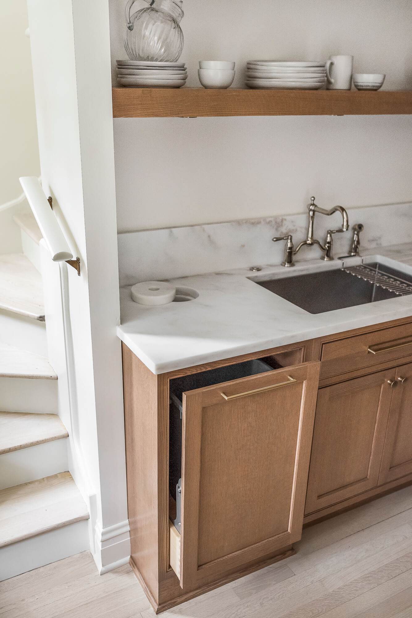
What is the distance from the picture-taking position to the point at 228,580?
185 centimetres

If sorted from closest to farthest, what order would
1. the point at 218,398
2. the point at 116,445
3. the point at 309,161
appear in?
the point at 218,398, the point at 116,445, the point at 309,161

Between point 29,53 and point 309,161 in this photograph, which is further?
point 29,53

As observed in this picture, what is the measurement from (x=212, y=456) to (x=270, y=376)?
0.93 ft

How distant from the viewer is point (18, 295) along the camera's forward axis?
235 cm

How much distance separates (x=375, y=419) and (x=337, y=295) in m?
0.52

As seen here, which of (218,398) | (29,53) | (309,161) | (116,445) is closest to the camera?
(218,398)

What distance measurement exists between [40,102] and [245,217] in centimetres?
86

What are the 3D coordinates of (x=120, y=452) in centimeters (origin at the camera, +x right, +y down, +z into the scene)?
(-29, 48, 178)

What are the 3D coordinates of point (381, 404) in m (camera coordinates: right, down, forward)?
(0.65, 0.35, 1.95)

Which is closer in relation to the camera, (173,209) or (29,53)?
(173,209)

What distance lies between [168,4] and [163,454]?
51.2 inches

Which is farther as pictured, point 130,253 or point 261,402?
point 130,253

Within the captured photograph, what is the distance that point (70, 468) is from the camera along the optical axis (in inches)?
82.6

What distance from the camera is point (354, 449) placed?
196 cm

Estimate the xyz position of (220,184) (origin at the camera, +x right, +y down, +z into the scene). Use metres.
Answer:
(0.06, -0.48, 2.02)

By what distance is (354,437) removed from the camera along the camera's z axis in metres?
1.94

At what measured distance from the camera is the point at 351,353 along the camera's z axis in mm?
1792

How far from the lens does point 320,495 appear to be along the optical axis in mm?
1958

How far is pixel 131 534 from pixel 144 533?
0.16 metres

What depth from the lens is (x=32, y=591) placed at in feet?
5.84

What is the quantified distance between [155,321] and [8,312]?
961 mm

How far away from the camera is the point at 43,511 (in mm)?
1897
